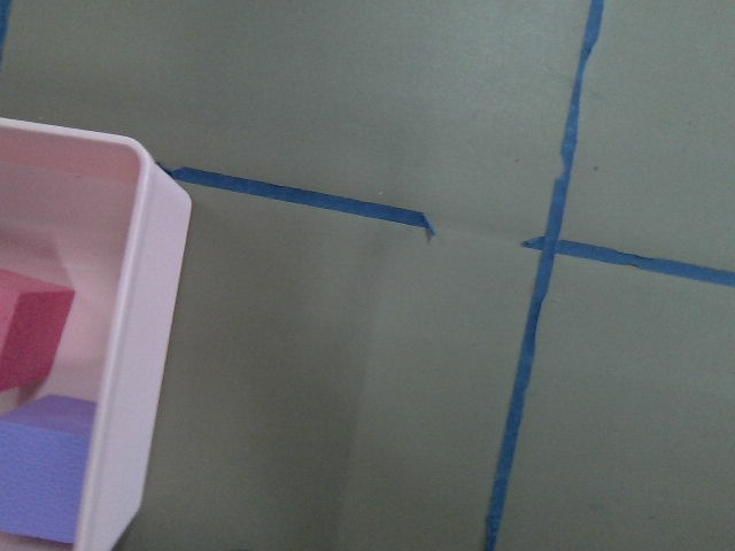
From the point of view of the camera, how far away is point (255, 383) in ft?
1.19

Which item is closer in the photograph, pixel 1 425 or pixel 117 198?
pixel 1 425

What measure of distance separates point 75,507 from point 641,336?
14.70 inches

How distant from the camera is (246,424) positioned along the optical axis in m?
0.36

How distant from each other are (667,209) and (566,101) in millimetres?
104

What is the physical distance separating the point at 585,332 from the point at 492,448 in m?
0.10

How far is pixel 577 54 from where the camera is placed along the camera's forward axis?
37.1cm

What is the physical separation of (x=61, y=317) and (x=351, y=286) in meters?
0.19

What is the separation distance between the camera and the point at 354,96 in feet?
1.20

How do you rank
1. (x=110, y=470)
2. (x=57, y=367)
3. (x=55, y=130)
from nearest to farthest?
(x=55, y=130) < (x=110, y=470) < (x=57, y=367)

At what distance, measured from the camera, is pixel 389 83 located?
367mm

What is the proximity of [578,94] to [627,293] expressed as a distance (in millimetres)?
143

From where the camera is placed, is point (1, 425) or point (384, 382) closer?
point (1, 425)

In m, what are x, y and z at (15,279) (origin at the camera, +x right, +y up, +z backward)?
(-0.223, -0.004, -0.334)

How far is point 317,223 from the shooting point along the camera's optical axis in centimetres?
36.5

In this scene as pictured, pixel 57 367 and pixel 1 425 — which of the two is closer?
pixel 1 425

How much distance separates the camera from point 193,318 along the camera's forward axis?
362 millimetres

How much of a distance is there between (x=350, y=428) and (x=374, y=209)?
0.499 ft

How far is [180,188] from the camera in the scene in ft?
1.10

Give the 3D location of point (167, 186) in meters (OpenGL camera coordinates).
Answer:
(-0.113, 0.049, -0.297)

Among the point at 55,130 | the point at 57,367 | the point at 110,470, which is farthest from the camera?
the point at 57,367

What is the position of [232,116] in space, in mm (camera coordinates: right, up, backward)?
(-94, 108, -364)

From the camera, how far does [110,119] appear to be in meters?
0.36
